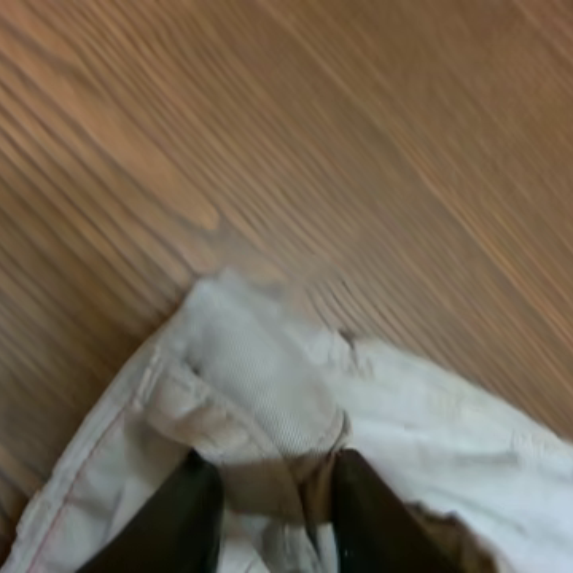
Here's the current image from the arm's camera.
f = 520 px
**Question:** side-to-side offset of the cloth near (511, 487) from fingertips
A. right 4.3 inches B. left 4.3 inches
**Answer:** A.

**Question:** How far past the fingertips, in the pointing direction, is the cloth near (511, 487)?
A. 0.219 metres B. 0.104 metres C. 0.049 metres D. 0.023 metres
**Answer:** B.

